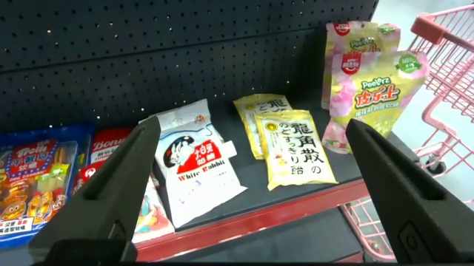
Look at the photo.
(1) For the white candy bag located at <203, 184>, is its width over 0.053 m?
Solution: yes
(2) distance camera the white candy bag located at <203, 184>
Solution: around 422 mm
